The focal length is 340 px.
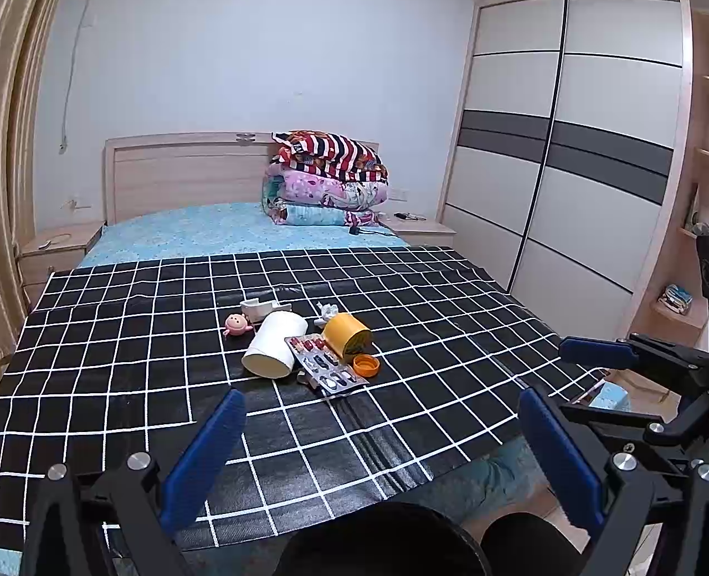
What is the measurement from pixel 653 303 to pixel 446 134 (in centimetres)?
188.4

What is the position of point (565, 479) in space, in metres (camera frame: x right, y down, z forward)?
(0.057, 0.053, 0.069)

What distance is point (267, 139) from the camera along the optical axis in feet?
6.173

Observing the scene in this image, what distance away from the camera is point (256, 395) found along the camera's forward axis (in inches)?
13.10

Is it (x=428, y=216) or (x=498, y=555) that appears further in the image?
(x=428, y=216)

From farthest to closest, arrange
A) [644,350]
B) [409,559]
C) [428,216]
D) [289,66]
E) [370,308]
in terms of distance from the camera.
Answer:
[428,216] > [289,66] > [370,308] > [409,559] > [644,350]

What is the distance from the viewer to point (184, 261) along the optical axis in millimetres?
570

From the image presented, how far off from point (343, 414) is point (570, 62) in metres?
2.244

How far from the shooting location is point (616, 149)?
128.1cm

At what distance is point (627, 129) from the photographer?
119.3 cm

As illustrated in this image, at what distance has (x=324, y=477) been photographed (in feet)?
0.845

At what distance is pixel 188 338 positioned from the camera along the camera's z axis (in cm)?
39.3

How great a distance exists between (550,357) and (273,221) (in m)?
1.565

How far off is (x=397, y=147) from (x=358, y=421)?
7.432 feet

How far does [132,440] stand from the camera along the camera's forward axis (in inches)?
9.62

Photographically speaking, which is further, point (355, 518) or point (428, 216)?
point (428, 216)

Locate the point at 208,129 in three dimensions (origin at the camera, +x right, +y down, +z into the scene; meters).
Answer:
(-0.882, -0.936, 1.729)

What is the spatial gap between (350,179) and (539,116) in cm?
126.0

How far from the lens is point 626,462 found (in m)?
0.057

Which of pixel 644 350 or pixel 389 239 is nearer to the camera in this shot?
pixel 644 350

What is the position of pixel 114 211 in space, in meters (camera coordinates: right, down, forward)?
(-1.485, -0.469, 1.667)

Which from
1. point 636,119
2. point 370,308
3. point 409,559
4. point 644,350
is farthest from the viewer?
point 636,119

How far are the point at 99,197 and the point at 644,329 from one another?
10.853ft
